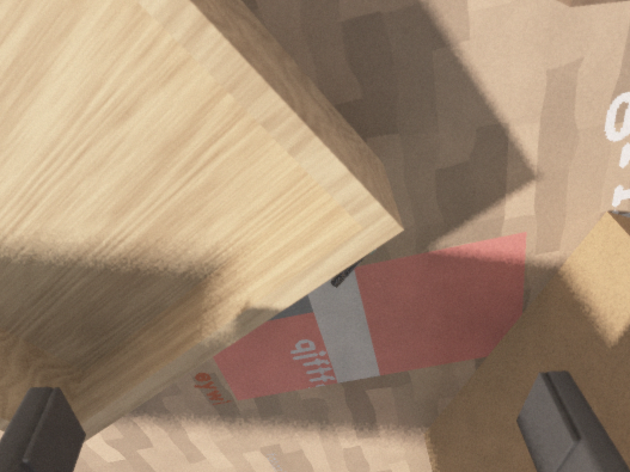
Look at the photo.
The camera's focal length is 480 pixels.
Q: Robot, is the tray at (x=121, y=188) under 3 cm from your finger tips?
A) No
B) Yes
A: A
Q: What's the straight-line gap from fingertip to point (x=473, y=8)?
A) 9.2 cm
B) 14.1 cm
C) 6.0 cm
D) 21.7 cm
A: A
Q: What's the depth of the bolt at (x=347, y=273) in this frame?
A) 58.0 cm
B) 14.7 cm
C) 29.1 cm
A: B
Q: Do I correct left or right to get aligned with the bolt at (x=347, y=273)?
A) left
B) right
A: B
Q: Tell me if the tool tip is pointed at point (x=220, y=93) with no more than 2 cm of miss.
A) No
B) Yes
A: A
